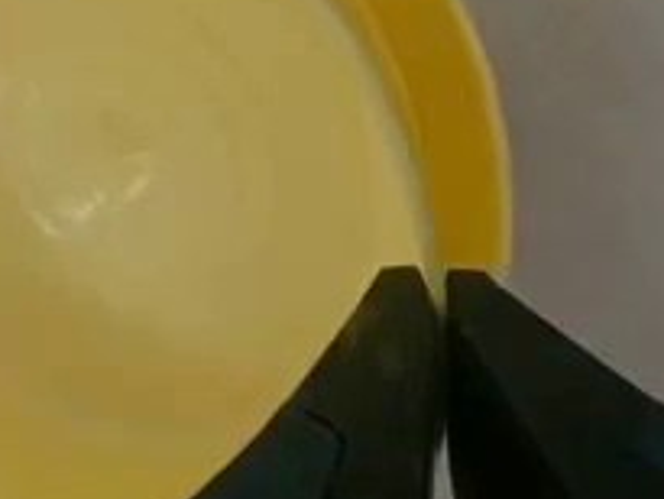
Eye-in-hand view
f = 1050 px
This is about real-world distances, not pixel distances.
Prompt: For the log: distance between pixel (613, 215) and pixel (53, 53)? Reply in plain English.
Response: Estimated: 9.5 centimetres.

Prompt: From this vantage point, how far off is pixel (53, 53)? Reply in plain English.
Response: Roughly 15.6 centimetres from the viewpoint.

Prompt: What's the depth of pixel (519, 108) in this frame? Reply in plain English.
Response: 17.5 centimetres from the camera.

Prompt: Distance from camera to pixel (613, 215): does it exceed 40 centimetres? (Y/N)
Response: N.

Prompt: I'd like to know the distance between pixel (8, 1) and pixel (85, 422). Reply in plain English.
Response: Estimated: 6.5 centimetres.

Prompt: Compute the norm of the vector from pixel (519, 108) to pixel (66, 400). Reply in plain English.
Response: Around 8.6 centimetres, point to point.

